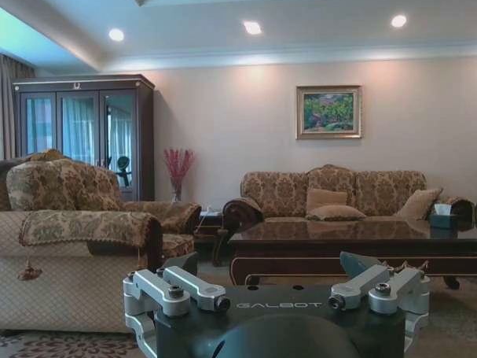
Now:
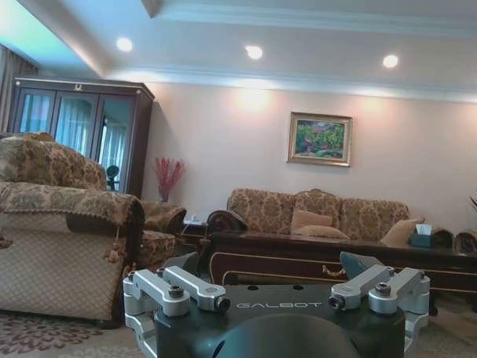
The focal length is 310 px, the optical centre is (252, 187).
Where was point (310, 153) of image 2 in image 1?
[320, 127]
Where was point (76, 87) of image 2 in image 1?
[75, 86]
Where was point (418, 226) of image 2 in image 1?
[436, 205]
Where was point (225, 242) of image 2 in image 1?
[244, 247]
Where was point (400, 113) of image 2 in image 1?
[412, 75]
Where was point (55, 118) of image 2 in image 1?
[59, 120]
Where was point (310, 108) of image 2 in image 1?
[316, 80]
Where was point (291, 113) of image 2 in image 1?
[297, 88]
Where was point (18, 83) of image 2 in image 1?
[17, 88]
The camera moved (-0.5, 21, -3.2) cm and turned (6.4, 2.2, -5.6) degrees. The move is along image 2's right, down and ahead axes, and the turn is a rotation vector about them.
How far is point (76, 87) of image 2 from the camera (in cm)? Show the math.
Same point in image 1: (75, 86)
Lens distortion: small
With the camera's turn undone = (75, 86) rotated by (-6.4, -2.2, 5.6) degrees = (74, 104)
Shift in y = 104 - 87 = 17 px
Pixels from centre = 104 - 187 = -83 px
Depth = (focal length * move down - pixels from centre * move ahead) / shift = (310 * 21 - (-83) * (-3.2)) / 17 = (6510 - 265.6) / 17 = 6244.4 / 17 = 367.3 cm
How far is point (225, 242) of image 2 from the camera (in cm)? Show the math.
Same point in image 1: (244, 247)
Lens distortion: small
With the camera's turn undone = (244, 247) rotated by (-6.4, -2.2, 5.6) degrees = (224, 282)
Shift in y = 282 - 242 = 40 px
Pixels from centre = 282 - 187 = 95 px
Depth = (focal length * move down - pixels from centre * move ahead) / shift = (310 * 21 - 95 * (-3.2)) / 40 = (6510 - (-304)) / 40 = 6814 / 40 = 170.3 cm
